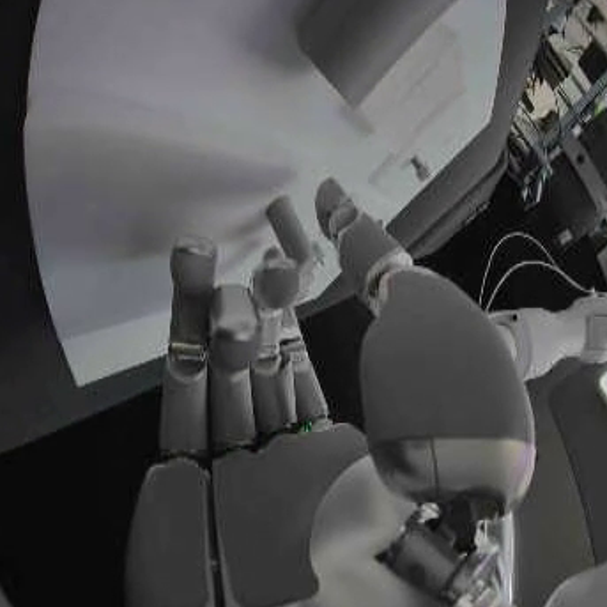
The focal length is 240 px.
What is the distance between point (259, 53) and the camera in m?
0.071

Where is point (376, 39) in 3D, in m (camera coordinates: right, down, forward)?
(0.022, -0.071, 0.058)

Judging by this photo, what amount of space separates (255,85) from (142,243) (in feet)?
0.249

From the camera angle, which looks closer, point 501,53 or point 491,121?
point 501,53

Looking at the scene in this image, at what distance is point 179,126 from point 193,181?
0.079 ft

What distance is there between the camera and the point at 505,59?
0.426ft

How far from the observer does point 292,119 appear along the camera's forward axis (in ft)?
0.338

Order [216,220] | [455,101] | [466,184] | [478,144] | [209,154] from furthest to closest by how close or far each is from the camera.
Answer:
[466,184] → [478,144] → [455,101] → [216,220] → [209,154]

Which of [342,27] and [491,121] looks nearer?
[342,27]

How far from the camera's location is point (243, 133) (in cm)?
9.2

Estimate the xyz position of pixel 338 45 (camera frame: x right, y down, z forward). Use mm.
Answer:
(10, -72, 63)

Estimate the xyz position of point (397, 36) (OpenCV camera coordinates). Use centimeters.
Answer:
(3.0, -7.3, 5.7)

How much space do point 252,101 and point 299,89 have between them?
0.024 m

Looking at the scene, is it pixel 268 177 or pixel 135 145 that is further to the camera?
pixel 268 177

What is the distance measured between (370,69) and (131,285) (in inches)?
5.48

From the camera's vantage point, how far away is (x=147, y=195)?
0.270 ft

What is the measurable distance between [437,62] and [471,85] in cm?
7.8

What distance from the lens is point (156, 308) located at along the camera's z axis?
14.6 cm

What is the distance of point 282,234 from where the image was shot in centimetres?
13.0

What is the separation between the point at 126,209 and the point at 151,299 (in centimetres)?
6.6

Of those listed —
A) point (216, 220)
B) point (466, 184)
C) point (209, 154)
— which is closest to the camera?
point (209, 154)

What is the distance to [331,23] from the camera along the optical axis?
2.47 inches

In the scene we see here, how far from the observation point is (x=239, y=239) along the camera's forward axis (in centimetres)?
15.0
